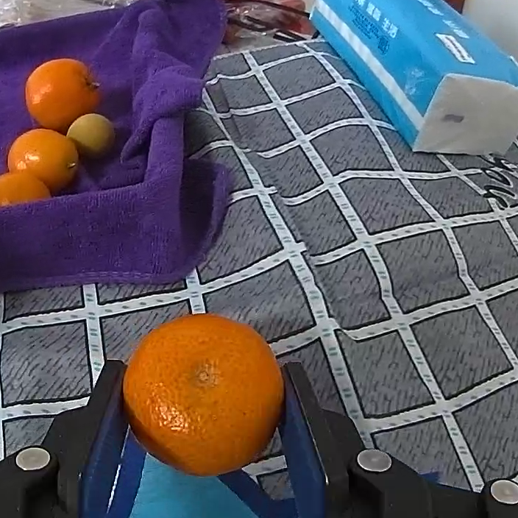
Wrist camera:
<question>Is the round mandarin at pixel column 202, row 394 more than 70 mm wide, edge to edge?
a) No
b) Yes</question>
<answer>a)</answer>
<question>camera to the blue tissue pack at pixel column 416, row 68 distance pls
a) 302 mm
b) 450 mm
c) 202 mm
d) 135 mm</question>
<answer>c)</answer>
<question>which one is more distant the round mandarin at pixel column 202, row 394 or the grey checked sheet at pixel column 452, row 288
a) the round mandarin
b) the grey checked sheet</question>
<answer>b)</answer>
